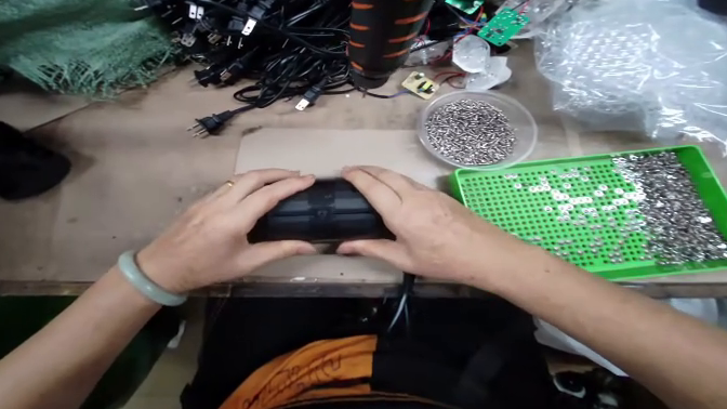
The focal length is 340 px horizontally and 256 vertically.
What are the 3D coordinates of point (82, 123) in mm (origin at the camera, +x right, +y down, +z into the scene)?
(-351, -131, 383)

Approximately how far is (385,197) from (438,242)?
59 millimetres

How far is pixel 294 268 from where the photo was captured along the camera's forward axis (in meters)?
0.375

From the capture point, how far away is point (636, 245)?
15.09 inches

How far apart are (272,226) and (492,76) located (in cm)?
31.2

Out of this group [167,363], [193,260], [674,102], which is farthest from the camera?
[167,363]

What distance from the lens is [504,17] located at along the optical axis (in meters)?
0.301

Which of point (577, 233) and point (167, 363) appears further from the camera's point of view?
point (167, 363)

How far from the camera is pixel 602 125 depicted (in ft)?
1.190

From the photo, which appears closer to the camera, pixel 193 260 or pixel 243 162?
pixel 193 260

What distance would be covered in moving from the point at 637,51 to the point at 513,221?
0.239 meters

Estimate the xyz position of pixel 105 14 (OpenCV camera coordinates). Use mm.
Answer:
(-268, -257, 288)

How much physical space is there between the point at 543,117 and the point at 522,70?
78 millimetres

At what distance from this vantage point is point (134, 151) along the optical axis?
383 millimetres

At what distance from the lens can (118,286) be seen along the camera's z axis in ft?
0.894

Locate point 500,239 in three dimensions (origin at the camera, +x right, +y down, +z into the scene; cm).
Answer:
(10.7, 3.2, 29.5)

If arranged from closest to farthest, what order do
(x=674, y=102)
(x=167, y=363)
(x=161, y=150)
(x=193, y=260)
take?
(x=193, y=260) → (x=674, y=102) → (x=161, y=150) → (x=167, y=363)

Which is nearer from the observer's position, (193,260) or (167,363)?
(193,260)

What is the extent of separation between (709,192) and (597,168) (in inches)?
3.97

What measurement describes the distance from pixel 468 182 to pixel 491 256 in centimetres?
12.3

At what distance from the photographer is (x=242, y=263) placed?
299 mm

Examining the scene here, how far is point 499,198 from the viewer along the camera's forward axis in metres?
0.377

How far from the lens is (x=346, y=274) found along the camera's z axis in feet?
1.232
